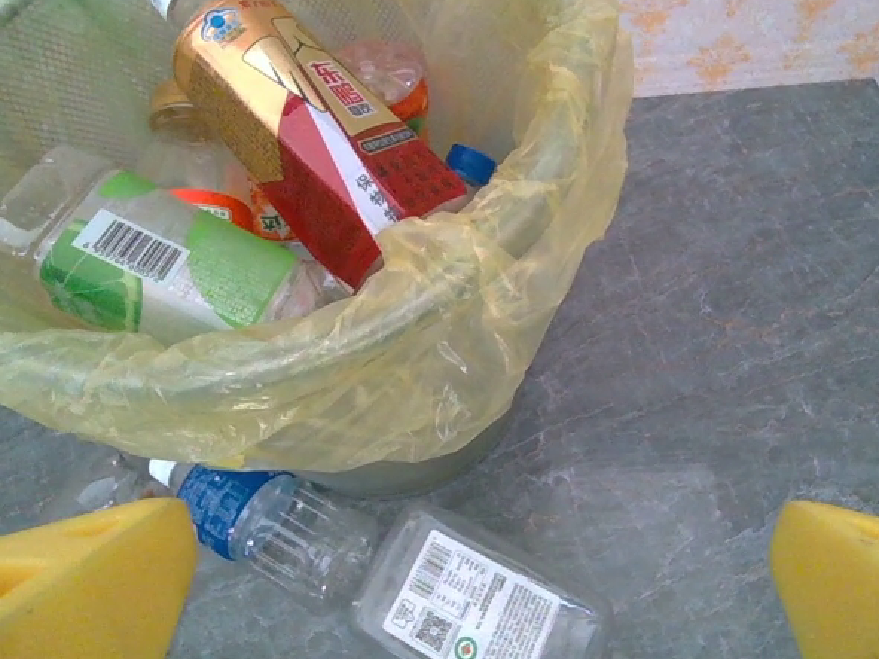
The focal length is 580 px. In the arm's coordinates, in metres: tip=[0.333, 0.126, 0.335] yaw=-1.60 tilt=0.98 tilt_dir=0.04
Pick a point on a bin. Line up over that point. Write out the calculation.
Bin: at (378, 394)
Going straight down, the gripper lands at: (533, 610)
Gap right in the image ≈ -0.043 m
Gap up in the image ≈ 0.055 m
Image right, in the arm's axes = (cos(yaw), sin(yaw)) = (cos(-1.60), sin(-1.60)) = (-0.029, -1.000)
Image up, in the arm's axes = (-sin(yaw), cos(yaw)) = (1.000, -0.029)
Move = gap right · image right + gap up · image up = -0.043 · (-0.029, -1.000) + 0.055 · (1.000, -0.029) = (0.056, 0.041) m
Goal = tip + move = (0.333, 0.126) + (0.056, 0.041) = (0.389, 0.167) m
Distance to move = √(0.056² + 0.041²) = 0.069 m
Lined up already (within 0.02 m)? 0.069 ≥ 0.02, so no
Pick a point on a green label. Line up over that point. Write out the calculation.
Green label: at (87, 287)
Going straight down, the gripper lands at: (533, 610)
Gap right in the image ≈ -0.146 m
Gap up in the image ≈ 0.092 m
Image right, in the arm's axes = (cos(yaw), sin(yaw)) = (cos(-1.60), sin(-1.60)) = (-0.029, -1.000)
Image up, in the arm's axes = (-sin(yaw), cos(yaw)) = (1.000, -0.029)
Move = gap right · image right + gap up · image up = -0.146 · (-0.029, -1.000) + 0.092 · (1.000, -0.029) = (0.096, 0.143) m
Goal = tip + move = (0.333, 0.126) + (0.096, 0.143) = (0.429, 0.269) m
Distance to move = √(0.096² + 0.143²) = 0.172 m
Lined up already (within 0.02 m)? 0.172 ≥ 0.02, so no
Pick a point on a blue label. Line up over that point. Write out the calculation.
Blue label: at (216, 496)
Going straight down, the gripper lands at: (533, 610)
Gap right in the image ≈ -0.192 m
Gap up in the image ≈ 0.063 m
Image right, in the arm's axes = (cos(yaw), sin(yaw)) = (cos(-1.60), sin(-1.60)) = (-0.029, -1.000)
Image up, in the arm's axes = (-sin(yaw), cos(yaw)) = (1.000, -0.029)
Move = gap right · image right + gap up · image up = -0.192 · (-0.029, -1.000) + 0.063 · (1.000, -0.029) = (0.069, 0.190) m
Goal = tip + move = (0.333, 0.126) + (0.069, 0.190) = (0.402, 0.316) m
Distance to move = √(0.069² + 0.190²) = 0.202 m
Lined up already (within 0.02 m)? 0.202 ≥ 0.02, so no
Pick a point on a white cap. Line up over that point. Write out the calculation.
White cap: at (159, 476)
Going straight down, the gripper lands at: (533, 610)
Gap right in the image ≈ -0.252 m
Gap up in the image ≈ 0.084 m
Image right, in the arm's axes = (cos(yaw), sin(yaw)) = (cos(-1.60), sin(-1.60)) = (-0.029, -1.000)
Image up, in the arm's axes = (-sin(yaw), cos(yaw)) = (1.000, -0.029)
Move = gap right · image right + gap up · image up = -0.252 · (-0.029, -1.000) + 0.084 · (1.000, -0.029) = (0.091, 0.250) m
Goal = tip + move = (0.333, 0.126) + (0.091, 0.250) = (0.424, 0.376) m
Distance to move = √(0.091² + 0.250²) = 0.266 m
Lined up already (within 0.02 m)? 0.266 ≥ 0.02, so no
